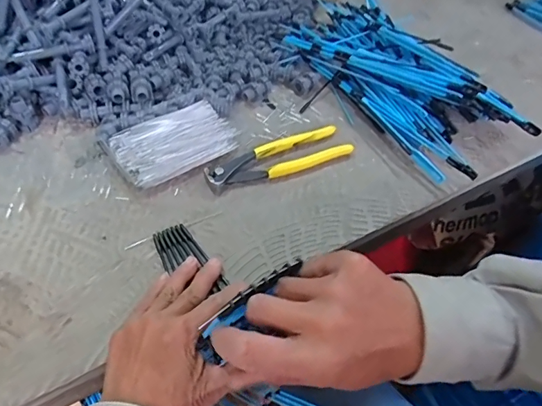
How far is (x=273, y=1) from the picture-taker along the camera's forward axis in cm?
68.9

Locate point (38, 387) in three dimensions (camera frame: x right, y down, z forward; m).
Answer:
(-0.173, 0.138, 0.330)

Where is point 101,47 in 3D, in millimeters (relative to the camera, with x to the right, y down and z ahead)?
(-206, -189, 538)

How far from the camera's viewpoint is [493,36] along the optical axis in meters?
0.67

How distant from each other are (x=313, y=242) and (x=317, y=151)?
4.96 inches

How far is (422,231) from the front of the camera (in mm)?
776

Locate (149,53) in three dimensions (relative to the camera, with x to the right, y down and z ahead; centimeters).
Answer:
(-15.0, -18.5, 54.6)

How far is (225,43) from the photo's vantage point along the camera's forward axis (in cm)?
61.2

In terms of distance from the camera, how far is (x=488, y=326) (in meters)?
0.27

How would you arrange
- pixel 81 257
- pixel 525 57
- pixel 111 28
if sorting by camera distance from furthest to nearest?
pixel 525 57 → pixel 111 28 → pixel 81 257

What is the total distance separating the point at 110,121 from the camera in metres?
0.50

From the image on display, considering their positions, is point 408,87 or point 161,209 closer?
point 161,209

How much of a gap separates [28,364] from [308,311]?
0.24 metres

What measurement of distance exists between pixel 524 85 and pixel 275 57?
0.35 metres

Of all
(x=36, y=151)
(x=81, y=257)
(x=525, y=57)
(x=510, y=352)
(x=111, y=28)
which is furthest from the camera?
(x=525, y=57)

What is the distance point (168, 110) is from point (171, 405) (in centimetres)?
33.8

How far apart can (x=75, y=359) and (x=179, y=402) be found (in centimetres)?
10.5

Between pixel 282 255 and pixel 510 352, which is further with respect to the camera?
pixel 282 255

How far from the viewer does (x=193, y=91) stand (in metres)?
0.54

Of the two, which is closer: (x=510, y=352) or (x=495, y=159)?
(x=510, y=352)

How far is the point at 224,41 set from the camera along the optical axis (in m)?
0.61

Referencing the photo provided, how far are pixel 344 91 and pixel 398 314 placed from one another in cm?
37.1

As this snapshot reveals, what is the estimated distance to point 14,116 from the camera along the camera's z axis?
49.6cm
